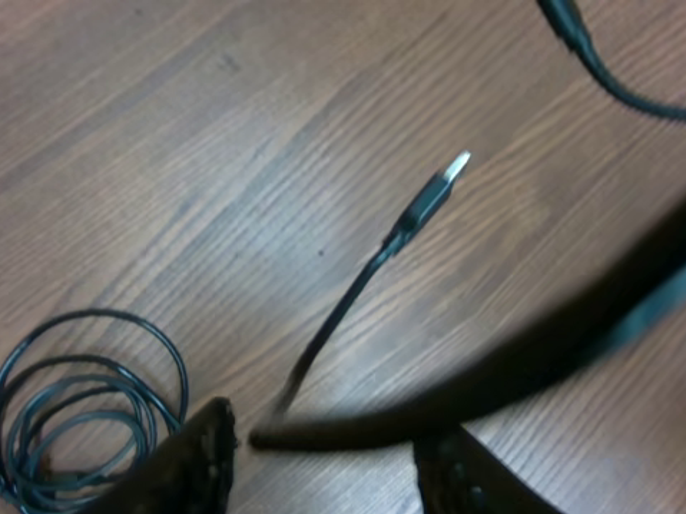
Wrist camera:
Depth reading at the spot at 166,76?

About 35.6 centimeters

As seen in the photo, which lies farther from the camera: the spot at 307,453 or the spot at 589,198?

The spot at 589,198

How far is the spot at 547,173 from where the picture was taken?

About 40.2 centimeters

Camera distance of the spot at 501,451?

About 37.3 centimeters

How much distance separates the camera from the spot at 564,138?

About 40.9 centimeters

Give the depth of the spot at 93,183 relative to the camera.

About 34.0 centimeters

